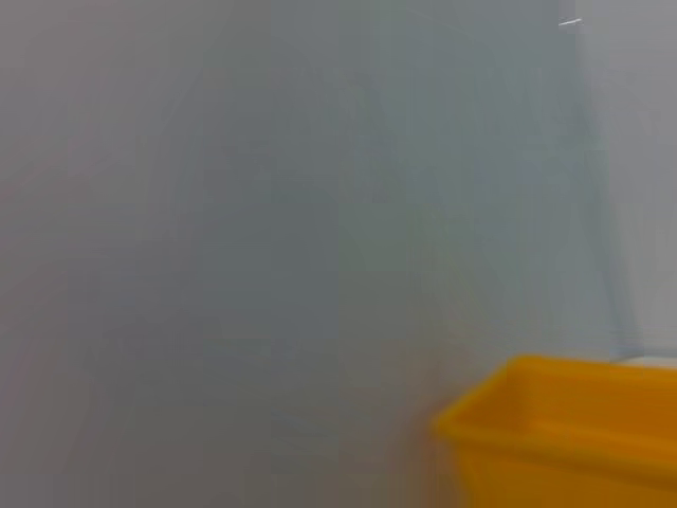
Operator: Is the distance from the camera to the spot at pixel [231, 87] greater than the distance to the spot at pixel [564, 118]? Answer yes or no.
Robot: No
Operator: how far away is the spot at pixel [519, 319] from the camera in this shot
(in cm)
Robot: 65.0
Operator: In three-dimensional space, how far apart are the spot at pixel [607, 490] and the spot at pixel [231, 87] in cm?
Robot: 33.0
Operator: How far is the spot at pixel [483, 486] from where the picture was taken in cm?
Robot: 44.9
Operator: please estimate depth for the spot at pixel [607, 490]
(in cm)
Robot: 38.2
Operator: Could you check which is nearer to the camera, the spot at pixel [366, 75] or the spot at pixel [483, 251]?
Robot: spot at pixel [366, 75]
